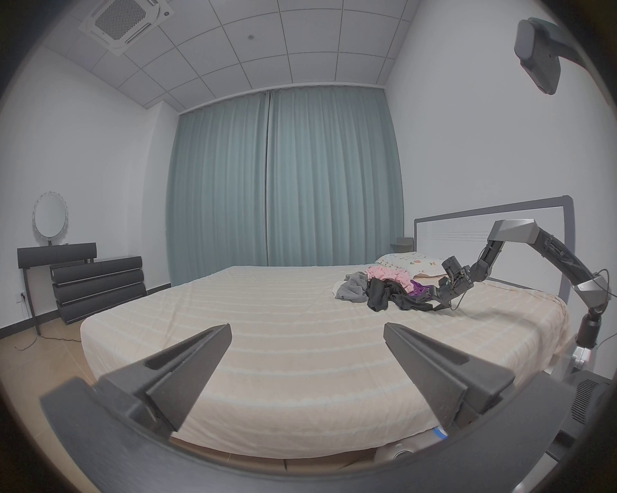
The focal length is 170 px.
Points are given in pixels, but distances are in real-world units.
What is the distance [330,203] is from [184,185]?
6.853 ft

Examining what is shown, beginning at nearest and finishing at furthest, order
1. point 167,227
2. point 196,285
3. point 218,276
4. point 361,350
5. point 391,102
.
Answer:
1. point 361,350
2. point 196,285
3. point 218,276
4. point 391,102
5. point 167,227

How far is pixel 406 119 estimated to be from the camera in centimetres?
146.8

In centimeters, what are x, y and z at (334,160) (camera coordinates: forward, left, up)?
(188.2, -32.2, 104.6)

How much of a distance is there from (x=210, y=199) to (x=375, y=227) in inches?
83.97

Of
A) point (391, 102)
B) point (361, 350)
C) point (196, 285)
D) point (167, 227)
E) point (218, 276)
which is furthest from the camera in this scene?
point (167, 227)

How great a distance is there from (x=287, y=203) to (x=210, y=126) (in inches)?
69.01

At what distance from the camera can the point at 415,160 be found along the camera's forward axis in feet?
4.899

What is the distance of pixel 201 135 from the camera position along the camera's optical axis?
1940mm

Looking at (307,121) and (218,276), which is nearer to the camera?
(218,276)

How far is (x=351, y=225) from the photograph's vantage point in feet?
6.302

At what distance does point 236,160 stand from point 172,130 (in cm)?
145.9

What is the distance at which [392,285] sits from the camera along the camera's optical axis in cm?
71.1

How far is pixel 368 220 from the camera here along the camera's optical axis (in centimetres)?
191.6

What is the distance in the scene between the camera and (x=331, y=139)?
1867 millimetres

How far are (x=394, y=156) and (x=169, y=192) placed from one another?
3237mm

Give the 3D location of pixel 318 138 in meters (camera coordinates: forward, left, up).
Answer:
(1.874, -0.134, 1.365)

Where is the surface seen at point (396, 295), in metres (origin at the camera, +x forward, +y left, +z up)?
(0.663, -0.390, -0.216)

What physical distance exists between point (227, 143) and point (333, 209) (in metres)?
1.711

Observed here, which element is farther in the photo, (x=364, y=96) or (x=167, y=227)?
(x=167, y=227)

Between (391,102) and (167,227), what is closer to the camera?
(391,102)

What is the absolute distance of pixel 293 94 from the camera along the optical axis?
184.7 centimetres

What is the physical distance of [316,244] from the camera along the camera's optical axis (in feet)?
6.392
